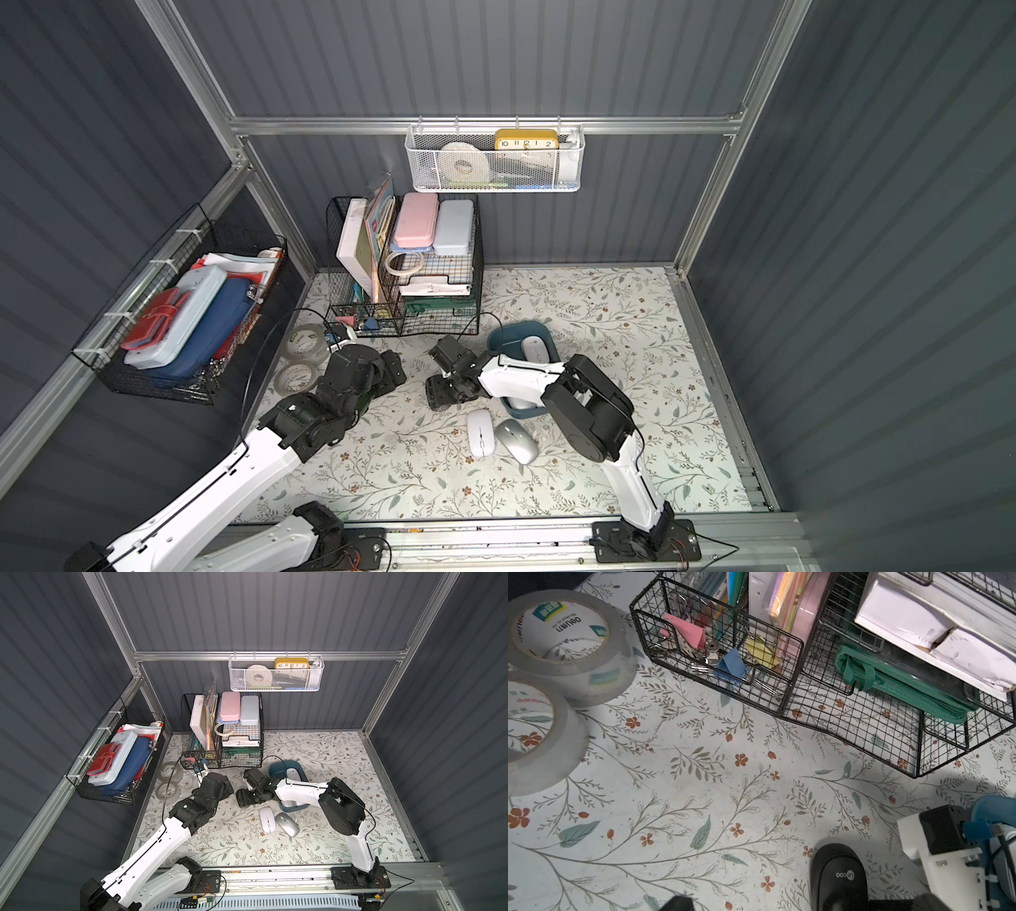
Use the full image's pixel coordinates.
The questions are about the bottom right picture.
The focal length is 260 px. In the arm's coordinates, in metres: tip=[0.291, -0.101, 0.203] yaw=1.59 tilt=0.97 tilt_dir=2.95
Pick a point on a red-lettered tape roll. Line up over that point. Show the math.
Red-lettered tape roll: at (531, 770)
Where the gripper would land: (743, 903)
Error right in the image ≈ -0.195 m
Error up in the image ≈ 0.097 m
Image right, in the arm's axes = (cos(yaw), sin(yaw)) = (cos(1.59), sin(1.59)) = (-0.019, 1.000)
Image up, in the arm's axes = (-sin(yaw), cos(yaw)) = (-1.000, -0.019)
Move = error right × image right + error up × image up = -0.195 × (-0.019, 1.000) + 0.097 × (-1.000, -0.019) = (-0.093, -0.197) m
Goal = tip + move = (0.291, -0.101) + (-0.093, -0.197) = (0.198, -0.298) m
Distance to move = √((-0.093)² + (-0.197)²) = 0.218 m
Lined up to begin with (within 0.02 m)? 0.218 ≥ 0.02, so no
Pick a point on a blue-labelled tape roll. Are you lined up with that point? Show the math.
Blue-labelled tape roll: at (562, 618)
Where the gripper would land: (743, 903)
Error right in the image ≈ -0.235 m
Error up in the image ≈ 0.273 m
Image right, in the arm's axes = (cos(yaw), sin(yaw)) = (cos(1.59), sin(1.59)) = (-0.019, 1.000)
Image up, in the arm's axes = (-sin(yaw), cos(yaw)) = (-1.000, -0.019)
Move = error right × image right + error up × image up = -0.235 × (-0.019, 1.000) + 0.273 × (-1.000, -0.019) = (-0.269, -0.240) m
Goal = tip + move = (0.291, -0.101) + (-0.269, -0.240) = (0.022, -0.341) m
Distance to move = √((-0.269)² + (-0.240)²) = 0.361 m
Lined up (within 0.02 m)? 0.361 ≥ 0.02, so no
